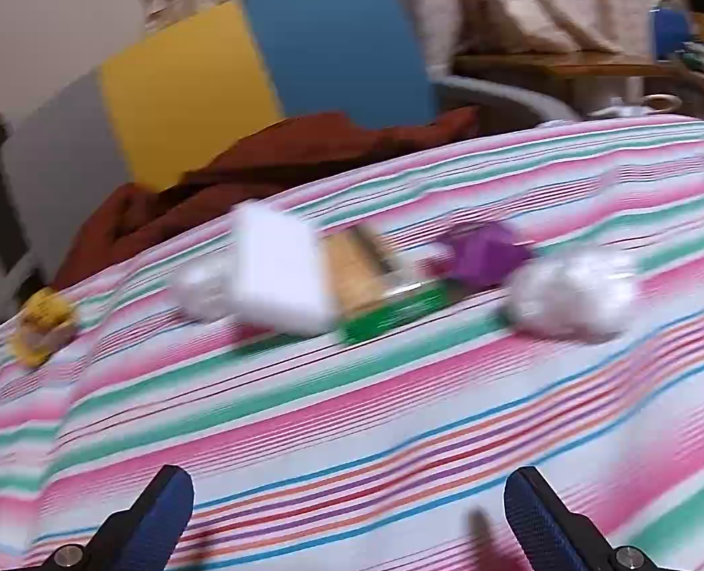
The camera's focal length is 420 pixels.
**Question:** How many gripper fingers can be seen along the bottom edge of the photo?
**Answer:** Two gripper fingers can be seen.

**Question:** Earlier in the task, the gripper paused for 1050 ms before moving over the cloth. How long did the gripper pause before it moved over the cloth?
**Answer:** 1050 ms

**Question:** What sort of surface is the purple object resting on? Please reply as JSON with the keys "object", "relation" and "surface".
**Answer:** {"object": "purple object", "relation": "on", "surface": "striped cloth"}

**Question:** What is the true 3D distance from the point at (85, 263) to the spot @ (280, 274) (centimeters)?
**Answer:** About 48 cm.

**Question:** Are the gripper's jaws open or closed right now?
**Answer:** The jaws are open, with a wide gap between them.

